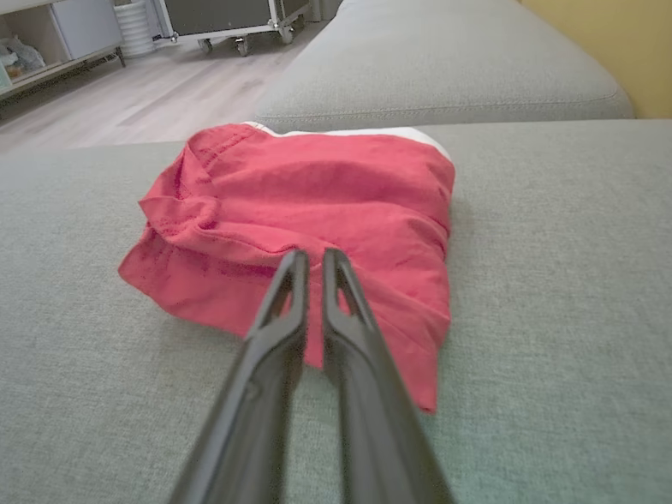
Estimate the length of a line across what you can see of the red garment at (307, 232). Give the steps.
Actual size ≈ 16.1 cm
Edges: (159, 176), (448, 285)
Apparent size = √((448 − 159)² + (285 − 176)²) = 309 px
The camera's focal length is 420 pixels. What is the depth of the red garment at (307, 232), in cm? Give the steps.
Distance from the camera = focal length × actual size / apparent size = 420 × 16.1 / 309 = 21.9 cm
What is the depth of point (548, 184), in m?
0.290
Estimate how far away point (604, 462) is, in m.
0.147
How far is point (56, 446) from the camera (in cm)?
18.3
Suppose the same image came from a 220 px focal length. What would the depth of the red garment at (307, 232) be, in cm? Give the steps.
Distance from the camera = focal length × actual size / apparent size = 220 × 16.1 / 309 = 11.5 cm
